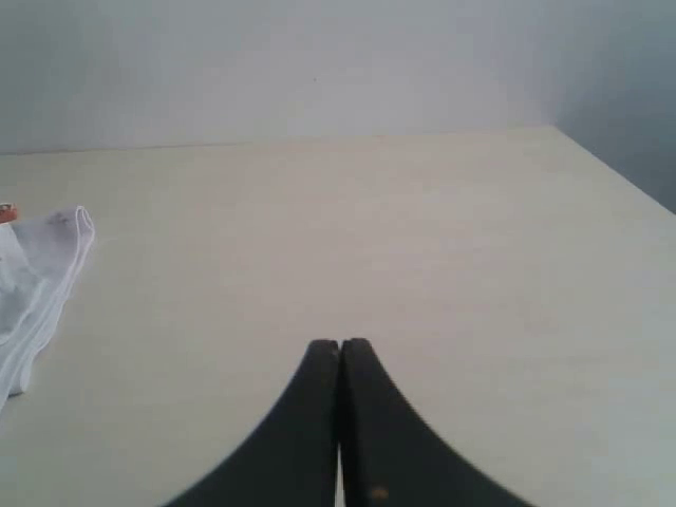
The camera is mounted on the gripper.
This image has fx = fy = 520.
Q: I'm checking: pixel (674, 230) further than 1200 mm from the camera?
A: no
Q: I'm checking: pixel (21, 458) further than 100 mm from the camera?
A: yes
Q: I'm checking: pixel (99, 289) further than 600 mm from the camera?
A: no
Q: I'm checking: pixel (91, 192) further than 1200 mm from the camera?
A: no
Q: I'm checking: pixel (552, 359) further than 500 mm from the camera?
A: no
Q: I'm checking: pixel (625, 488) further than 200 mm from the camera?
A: yes
